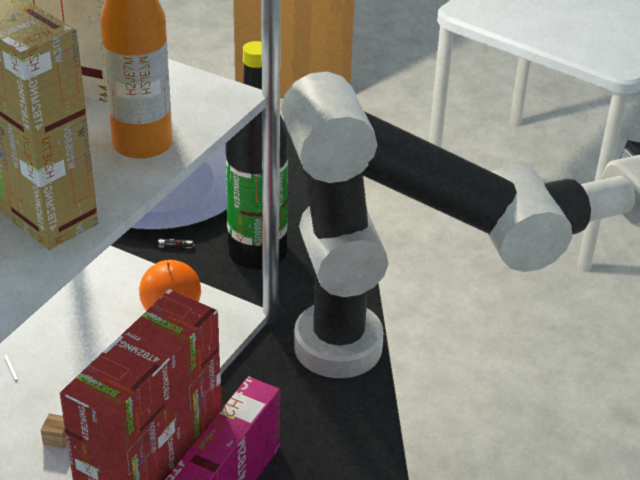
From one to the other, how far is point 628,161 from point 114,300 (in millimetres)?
629

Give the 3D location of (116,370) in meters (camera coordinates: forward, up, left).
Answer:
(1.119, -0.118, 0.185)

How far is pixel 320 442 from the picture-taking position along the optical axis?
1.350m

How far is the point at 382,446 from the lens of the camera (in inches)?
53.07

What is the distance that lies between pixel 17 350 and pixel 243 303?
273 mm

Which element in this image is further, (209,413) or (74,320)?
(74,320)

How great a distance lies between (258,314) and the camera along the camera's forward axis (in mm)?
1491

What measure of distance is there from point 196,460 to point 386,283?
132.7cm

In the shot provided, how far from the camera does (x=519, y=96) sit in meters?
2.904

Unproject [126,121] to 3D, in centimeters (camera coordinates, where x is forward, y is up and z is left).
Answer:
(117.7, 11.3, 18.5)

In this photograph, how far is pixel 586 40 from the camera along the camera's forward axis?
7.770 feet

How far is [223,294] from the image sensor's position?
1.517m

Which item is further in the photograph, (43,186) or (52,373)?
(52,373)

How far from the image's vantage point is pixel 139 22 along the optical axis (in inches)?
43.85

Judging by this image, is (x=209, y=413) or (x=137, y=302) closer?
(x=209, y=413)

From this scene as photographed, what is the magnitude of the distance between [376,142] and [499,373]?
1.167m

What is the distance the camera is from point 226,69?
313.0cm
